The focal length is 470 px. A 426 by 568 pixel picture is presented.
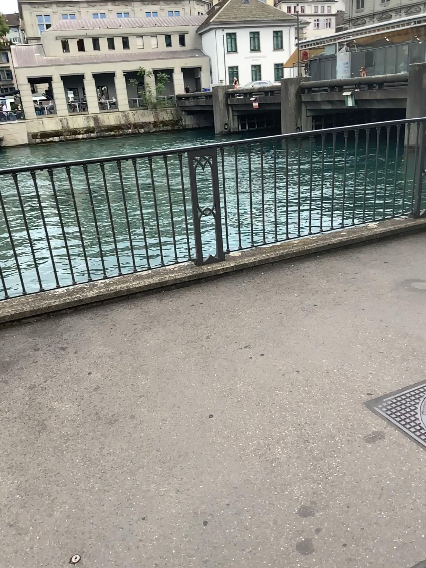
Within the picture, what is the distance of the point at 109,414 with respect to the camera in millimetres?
2471

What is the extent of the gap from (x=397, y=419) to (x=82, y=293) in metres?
2.57

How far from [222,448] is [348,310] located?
1.63m

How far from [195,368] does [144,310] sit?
97 centimetres

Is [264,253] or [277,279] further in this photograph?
[264,253]

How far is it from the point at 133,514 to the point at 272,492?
0.56 meters

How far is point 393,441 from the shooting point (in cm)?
210

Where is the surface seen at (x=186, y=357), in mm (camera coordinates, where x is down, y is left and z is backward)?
(498, 161, -2961)

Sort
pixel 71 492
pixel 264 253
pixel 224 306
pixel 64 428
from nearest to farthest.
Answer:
pixel 71 492, pixel 64 428, pixel 224 306, pixel 264 253

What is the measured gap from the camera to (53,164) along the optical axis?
3.51 meters

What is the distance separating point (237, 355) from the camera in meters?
2.94

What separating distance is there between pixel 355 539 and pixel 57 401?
5.49 ft

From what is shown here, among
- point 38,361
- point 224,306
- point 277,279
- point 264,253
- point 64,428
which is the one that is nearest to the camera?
point 64,428

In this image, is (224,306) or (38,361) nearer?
(38,361)

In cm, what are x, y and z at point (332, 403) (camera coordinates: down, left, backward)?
(64, -61, -240)

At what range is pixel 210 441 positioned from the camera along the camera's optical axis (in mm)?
2211

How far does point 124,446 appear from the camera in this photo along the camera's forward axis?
2.24 m

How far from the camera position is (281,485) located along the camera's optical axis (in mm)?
1922

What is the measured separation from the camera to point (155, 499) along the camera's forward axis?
192 centimetres

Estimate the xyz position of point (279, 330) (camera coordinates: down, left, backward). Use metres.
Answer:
(0.36, -0.46, -3.19)

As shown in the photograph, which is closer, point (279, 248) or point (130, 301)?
point (130, 301)

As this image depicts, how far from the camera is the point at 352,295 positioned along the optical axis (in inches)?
143

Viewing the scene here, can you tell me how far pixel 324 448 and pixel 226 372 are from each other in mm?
801
